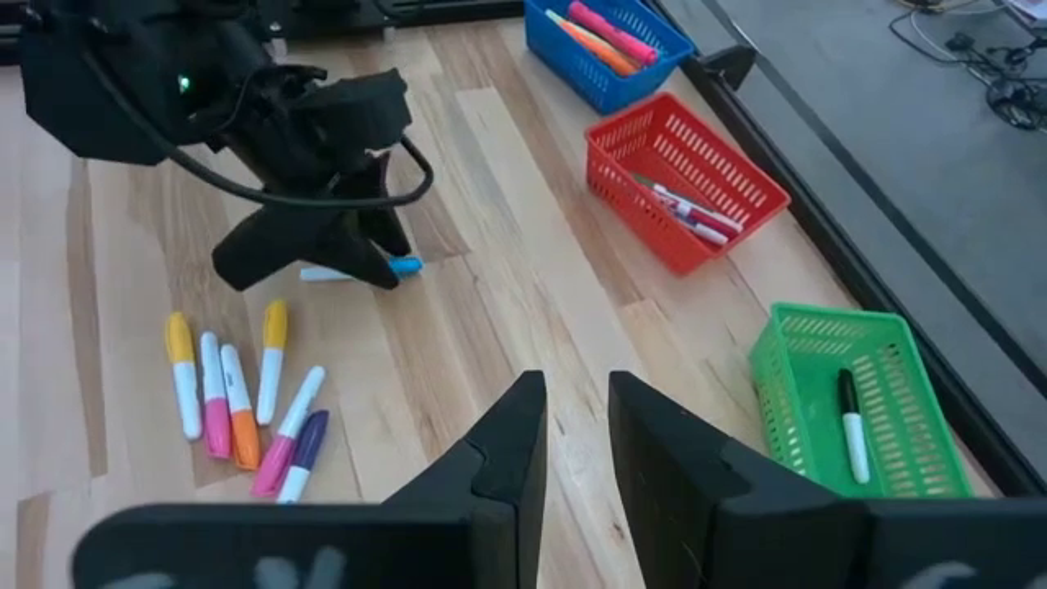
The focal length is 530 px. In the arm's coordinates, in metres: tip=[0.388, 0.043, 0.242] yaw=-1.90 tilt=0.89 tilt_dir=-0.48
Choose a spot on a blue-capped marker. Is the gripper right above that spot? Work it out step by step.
Blue-capped marker: pixel (311, 439)
Spot straight below the gripper: (467, 527)
Error right in the image ≈ -0.100 m
Error up in the image ≈ 0.047 m
Image right, in the arm's axes = (cos(yaw), sin(yaw)) = (cos(-1.90), sin(-1.90)) = (-0.323, -0.946)
Image up, in the arm's axes = (-sin(yaw), cos(yaw)) = (0.946, -0.323)
Move = error right × image right + error up × image up = -0.100 × (-0.323, -0.946) + 0.047 × (0.946, -0.323) = (0.077, 0.079) m
Goal = tip + move = (0.388, 0.043) + (0.077, 0.079) = (0.465, 0.122) m
Distance to move = √(0.077² + 0.079²) = 0.110 m
Lined up (within 0.02 m)? 0.110 ≥ 0.02, so no
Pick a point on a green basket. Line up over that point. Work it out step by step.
Green basket: pixel (820, 341)
Spot straight below the gripper: (467, 527)
Error right in the image ≈ 0.271 m
Error up in the image ≈ 0.138 m
Image right, in the arm's axes = (cos(yaw), sin(yaw)) = (cos(-1.90), sin(-1.90)) = (-0.323, -0.946)
Image up, in the arm's axes = (-sin(yaw), cos(yaw)) = (0.946, -0.323)
Move = error right × image right + error up × image up = 0.271 × (-0.323, -0.946) + 0.138 × (0.946, -0.323) = (0.043, -0.301) m
Goal = tip + move = (0.388, 0.043) + (0.043, -0.301) = (0.431, -0.258) m
Distance to move = √(0.043² + (-0.301)²) = 0.304 m
Lined up before moving (within 0.02 m)? 0.304 ≥ 0.02, so no
